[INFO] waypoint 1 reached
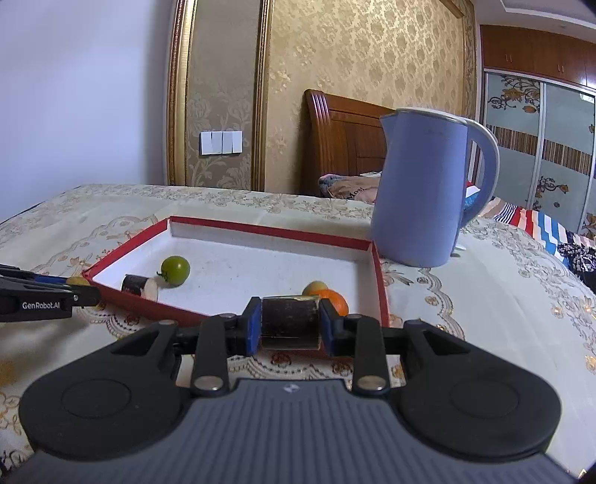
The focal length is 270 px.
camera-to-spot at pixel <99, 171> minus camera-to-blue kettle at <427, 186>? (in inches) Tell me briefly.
The spot at pixel <99, 171> is farther by 19.8 inches.

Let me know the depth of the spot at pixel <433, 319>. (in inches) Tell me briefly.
Depth: 10.7 inches.

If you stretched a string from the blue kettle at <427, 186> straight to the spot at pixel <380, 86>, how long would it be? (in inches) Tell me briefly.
Approximately 56.9 inches.

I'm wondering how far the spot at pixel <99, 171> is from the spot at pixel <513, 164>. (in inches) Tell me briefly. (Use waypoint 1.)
About 150.4 inches.

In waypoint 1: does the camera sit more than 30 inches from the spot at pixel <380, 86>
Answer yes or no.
Yes.

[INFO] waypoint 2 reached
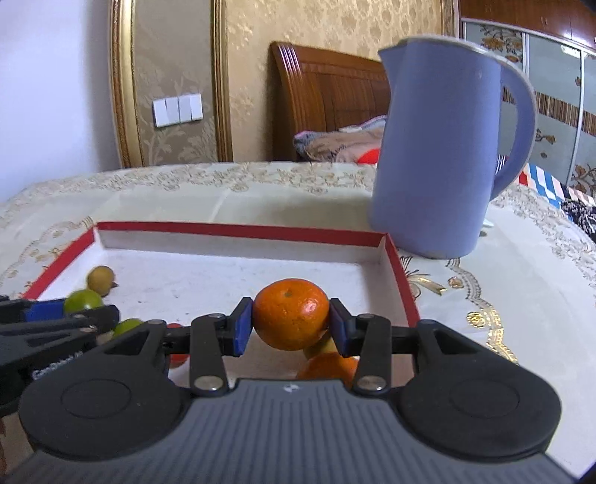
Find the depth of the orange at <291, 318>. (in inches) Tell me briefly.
Roughly 4.8 inches.

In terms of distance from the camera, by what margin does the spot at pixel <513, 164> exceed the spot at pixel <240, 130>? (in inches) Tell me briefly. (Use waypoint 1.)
It's 55.0 inches deeper.

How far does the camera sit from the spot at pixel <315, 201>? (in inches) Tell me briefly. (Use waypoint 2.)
Depth: 15.2 inches.

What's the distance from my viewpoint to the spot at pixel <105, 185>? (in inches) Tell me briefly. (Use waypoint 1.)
The spot at pixel <105, 185> sits about 29.2 inches away.

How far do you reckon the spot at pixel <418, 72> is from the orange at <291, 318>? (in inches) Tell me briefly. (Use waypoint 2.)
Approximately 9.9 inches.

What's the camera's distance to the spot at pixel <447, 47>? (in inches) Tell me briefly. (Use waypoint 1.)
About 68.9 inches from the camera.

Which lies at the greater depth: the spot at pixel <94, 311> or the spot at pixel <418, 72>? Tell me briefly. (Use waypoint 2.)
The spot at pixel <418, 72>, it's more distant.

